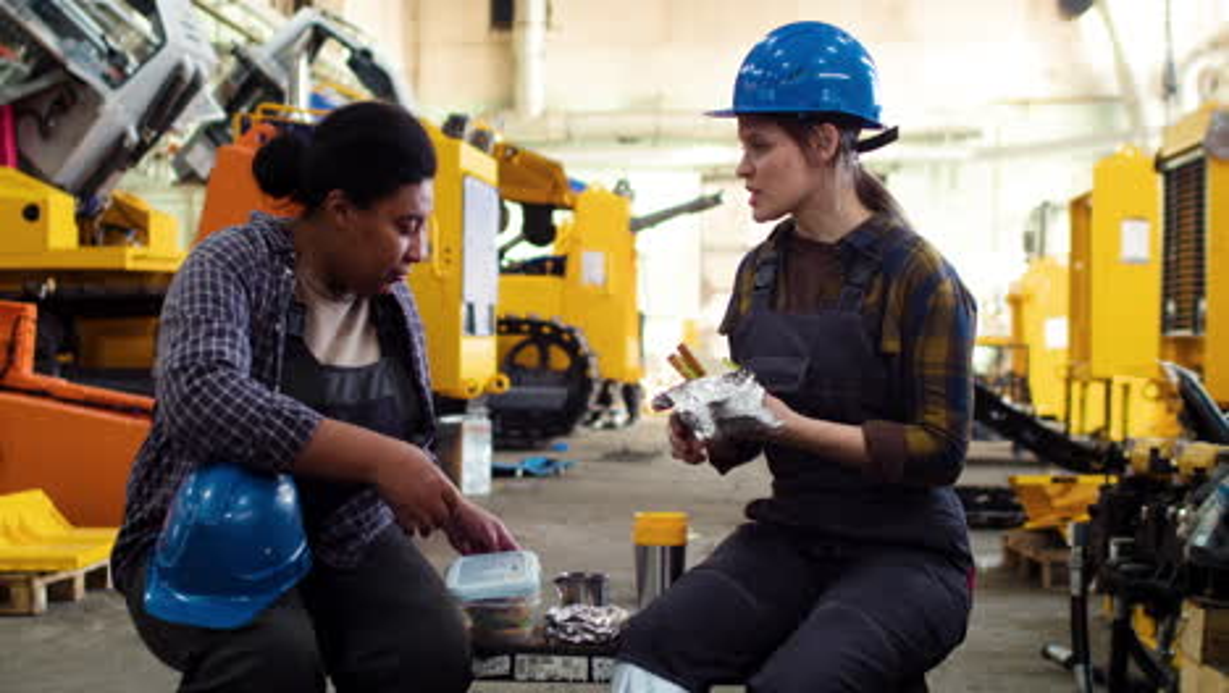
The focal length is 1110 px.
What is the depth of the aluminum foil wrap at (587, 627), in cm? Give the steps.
Opposite edges: (544, 616), (631, 616)
Real size parallel to the image plane ~ 17.5 cm
Size in the image = 631 - 544 = 87 px
Depth = focal length * real size / size in the image = 1110 * 17.5 / 87 = 223.3 cm
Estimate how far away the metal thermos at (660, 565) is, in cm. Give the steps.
Opposite edges: (647, 511), (647, 605)
Real size parallel to the image plane ~ 21.9 cm
Size in the image = 605 - 511 = 94 px
Depth = focal length * real size / size in the image = 1110 * 21.9 / 94 = 258.6 cm
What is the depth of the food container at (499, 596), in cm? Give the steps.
Opposite edges: (445, 585), (542, 585)
Real size parallel to the image plane ~ 18.6 cm
Size in the image = 542 - 445 = 97 px
Depth = focal length * real size / size in the image = 1110 * 18.6 / 97 = 212.8 cm
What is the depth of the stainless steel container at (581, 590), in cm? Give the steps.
Opposite edges: (553, 583), (607, 585)
Real size parallel to the image plane ~ 12.4 cm
Size in the image = sqrt((607 - 553)**2 + (585 - 583)**2) = 54 px
Depth = focal length * real size / size in the image = 1110 * 12.4 / 54 = 254.9 cm
